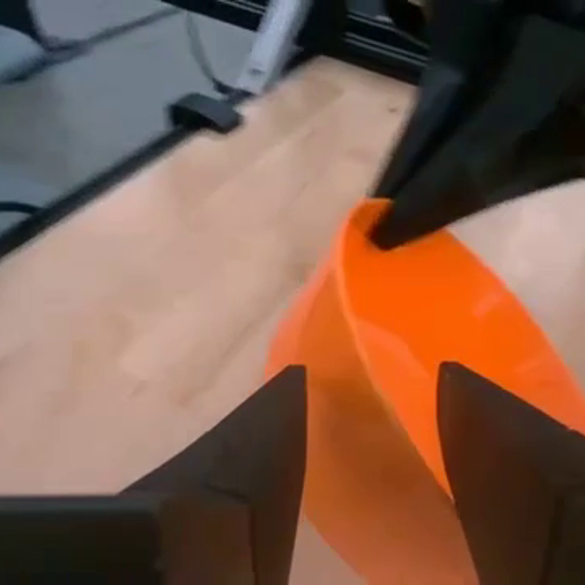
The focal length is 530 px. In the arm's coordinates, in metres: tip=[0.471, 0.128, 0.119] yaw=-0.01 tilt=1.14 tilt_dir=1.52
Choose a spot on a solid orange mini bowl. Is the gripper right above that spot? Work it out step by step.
Solid orange mini bowl: pixel (403, 309)
Where the gripper would land: (376, 388)
Gap right in the picture ≈ 0.019 m
Gap up in the picture ≈ 0.063 m
Picture right, in the arm's axes = (cos(yaw), sin(yaw)) = (cos(-0.01), sin(-0.01)) = (1.000, -0.010)
Picture up, in the arm's axes = (-sin(yaw), cos(yaw)) = (0.010, 1.000)
Move = gap right × picture right + gap up × picture up = 0.019 × (1.000, -0.010) + 0.063 × (0.010, 1.000) = (0.020, 0.063) m
New position = tip + move = (0.471, 0.128) + (0.020, 0.063) = (0.491, 0.191) m
Length of the move = √(0.020² + 0.063²) = 0.066 m
Lined up (within 0.02 m)? 0.066 ≥ 0.02, so no
